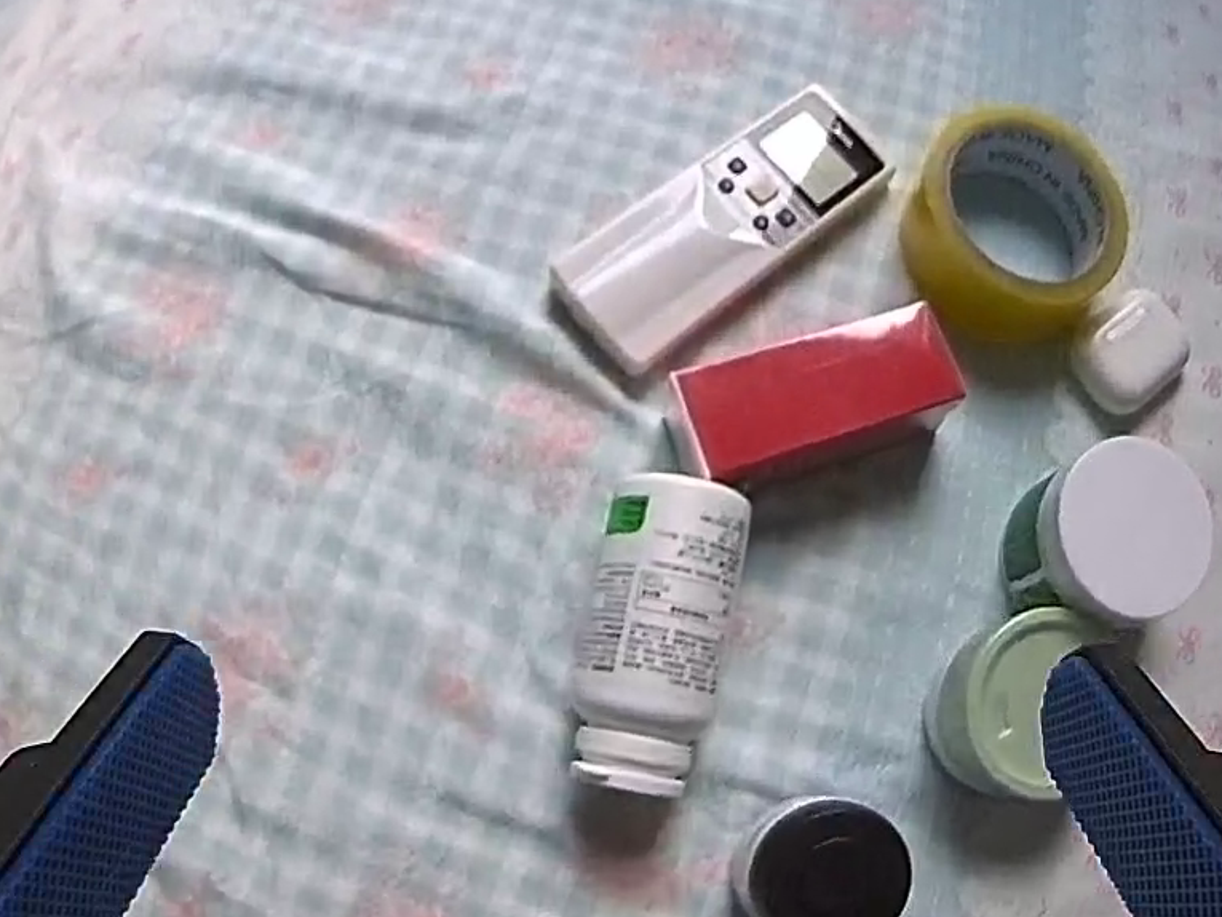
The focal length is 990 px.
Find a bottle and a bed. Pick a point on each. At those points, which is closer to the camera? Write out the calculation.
Bottle: at (660, 628), depth ~ 30.8 cm
Bed: at (157, 187), depth ~ 41.6 cm
Depths: 30.8 < 41.6
Closer: bottle
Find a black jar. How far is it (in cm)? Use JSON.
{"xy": [823, 884], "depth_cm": 27.8}
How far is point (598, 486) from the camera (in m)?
0.37
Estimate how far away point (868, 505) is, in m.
0.38
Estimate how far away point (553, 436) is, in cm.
37.8
